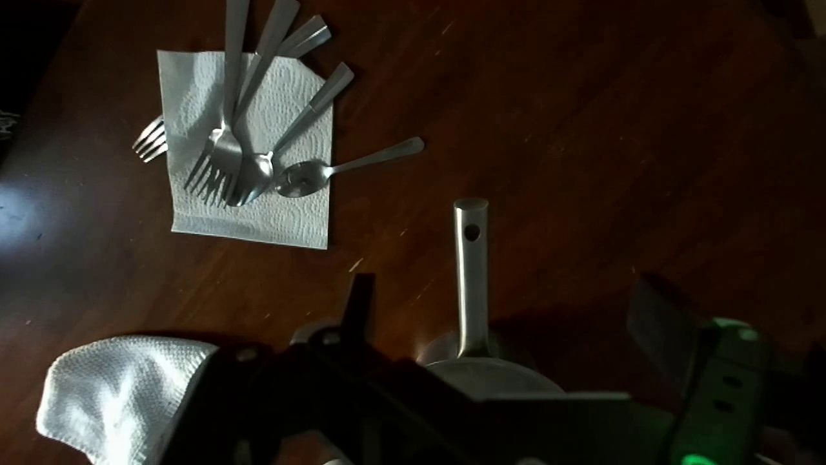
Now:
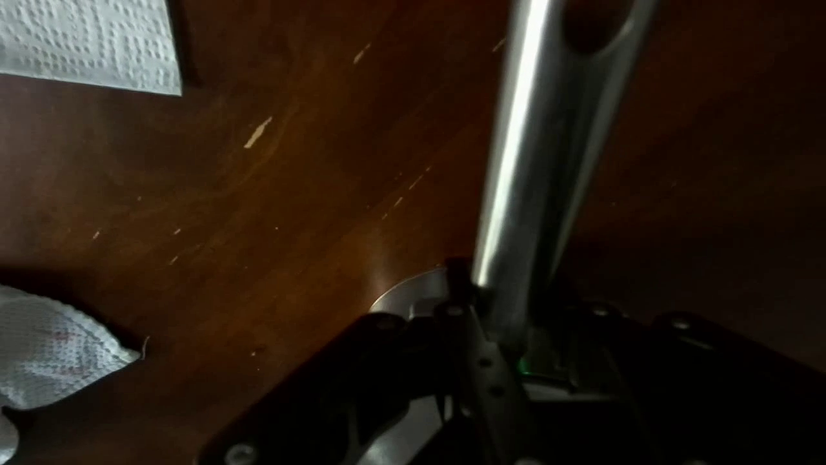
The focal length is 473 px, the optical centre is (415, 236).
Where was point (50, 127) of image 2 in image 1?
[264, 263]
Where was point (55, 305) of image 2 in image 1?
hidden
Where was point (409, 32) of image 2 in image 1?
[423, 224]
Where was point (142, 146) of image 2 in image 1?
[303, 271]
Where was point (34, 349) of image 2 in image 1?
hidden
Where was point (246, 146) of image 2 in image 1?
[349, 270]
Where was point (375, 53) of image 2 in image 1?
[409, 232]
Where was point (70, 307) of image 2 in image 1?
hidden
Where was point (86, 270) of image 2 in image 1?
[256, 336]
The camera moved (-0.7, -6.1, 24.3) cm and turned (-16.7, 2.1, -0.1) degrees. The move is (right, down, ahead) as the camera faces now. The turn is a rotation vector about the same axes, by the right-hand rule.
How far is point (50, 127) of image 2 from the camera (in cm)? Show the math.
In image 1: (264, 263)
Lens distortion: small
Corrected for the turn = (264, 263) rotated by (16.7, -2.1, 0.1) degrees = (240, 122)
Shift in x = 240 - 50 = 190 px
Pixels from centre = 240 - 415 = -175 px
Depth = (focal length * move right - pixels from centre * move ahead) / shift = (473 * (-0.7) - (-175) * 24.3) / 190 = (-331.1 - (-4252.5)) / 190 = 3921.4 / 190 = 20.6 cm
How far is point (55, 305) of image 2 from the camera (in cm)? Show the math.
In image 1: hidden, so can't triangulate
Depth ≈ 27.0 cm
